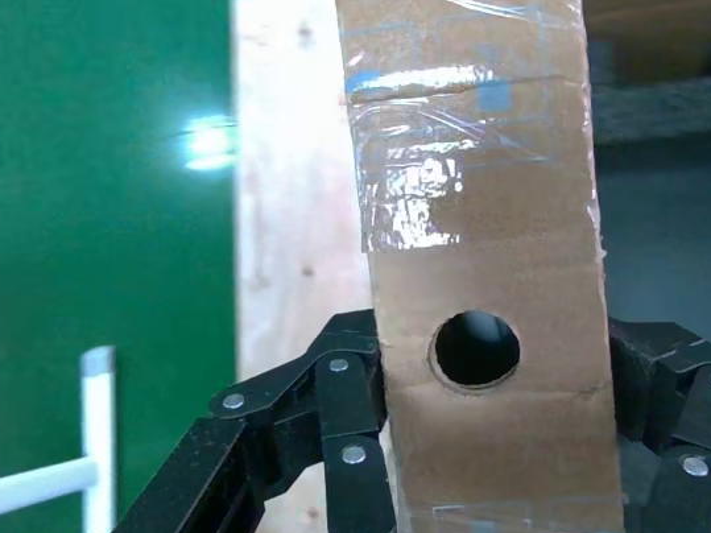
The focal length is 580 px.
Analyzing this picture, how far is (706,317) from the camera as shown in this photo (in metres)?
0.461

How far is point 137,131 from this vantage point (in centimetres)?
57.4

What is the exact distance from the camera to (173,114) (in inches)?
22.16

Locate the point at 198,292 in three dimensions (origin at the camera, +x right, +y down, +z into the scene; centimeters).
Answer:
(-14.1, 2.4, 55.0)

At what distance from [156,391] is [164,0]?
0.366 metres

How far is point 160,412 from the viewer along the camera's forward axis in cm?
55.8

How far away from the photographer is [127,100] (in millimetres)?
580

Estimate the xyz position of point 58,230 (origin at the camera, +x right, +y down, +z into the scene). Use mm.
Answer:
(-284, -35, 599)

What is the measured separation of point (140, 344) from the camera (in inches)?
22.33

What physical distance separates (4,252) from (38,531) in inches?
10.90

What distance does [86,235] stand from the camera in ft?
1.932

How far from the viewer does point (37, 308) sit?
1.983 feet

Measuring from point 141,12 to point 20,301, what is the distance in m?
0.305

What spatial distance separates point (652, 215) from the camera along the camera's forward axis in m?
0.480

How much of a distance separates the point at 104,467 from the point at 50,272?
7.70 inches

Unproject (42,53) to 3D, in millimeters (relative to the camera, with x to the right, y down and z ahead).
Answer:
(-303, -209, 613)

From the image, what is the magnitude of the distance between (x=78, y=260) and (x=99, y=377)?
0.377 feet

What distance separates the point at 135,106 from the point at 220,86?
0.090 m
